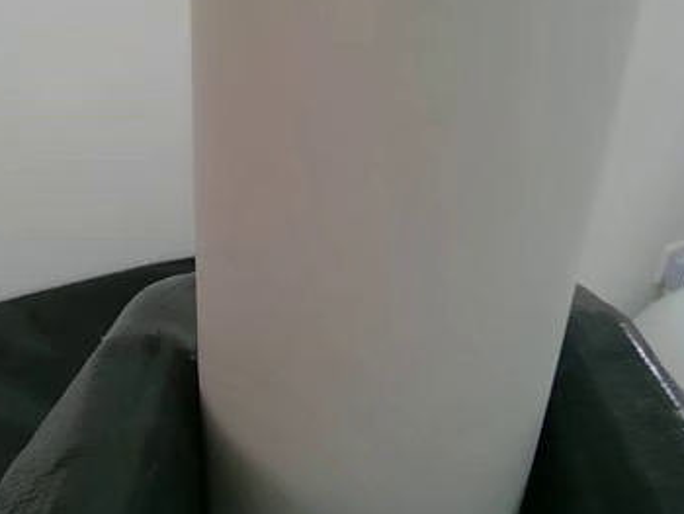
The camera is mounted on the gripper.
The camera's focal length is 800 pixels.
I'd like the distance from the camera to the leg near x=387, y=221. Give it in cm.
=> Approximately 5.6 cm.
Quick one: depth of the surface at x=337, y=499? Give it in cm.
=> Approximately 6.4 cm.
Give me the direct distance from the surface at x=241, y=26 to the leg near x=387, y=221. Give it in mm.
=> Approximately 18 mm.
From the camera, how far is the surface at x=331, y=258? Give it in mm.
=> Approximately 57 mm.
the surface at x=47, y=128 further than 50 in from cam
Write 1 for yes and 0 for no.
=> 0
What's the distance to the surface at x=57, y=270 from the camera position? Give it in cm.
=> Approximately 63.2 cm.
